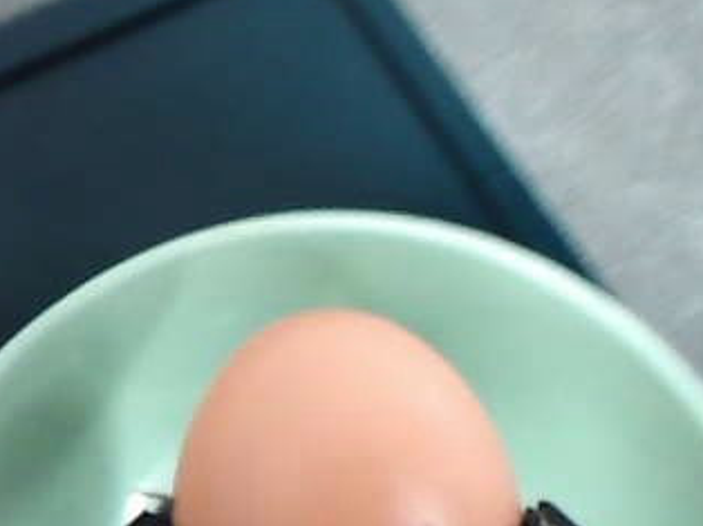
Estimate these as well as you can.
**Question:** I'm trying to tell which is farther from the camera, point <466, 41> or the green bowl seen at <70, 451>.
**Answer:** point <466, 41>

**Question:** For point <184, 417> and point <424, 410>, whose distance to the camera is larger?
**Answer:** point <184, 417>

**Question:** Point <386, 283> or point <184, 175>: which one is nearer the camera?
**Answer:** point <386, 283>

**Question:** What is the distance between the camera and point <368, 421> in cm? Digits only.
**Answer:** 10.8

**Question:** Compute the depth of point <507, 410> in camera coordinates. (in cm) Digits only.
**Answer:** 18.5

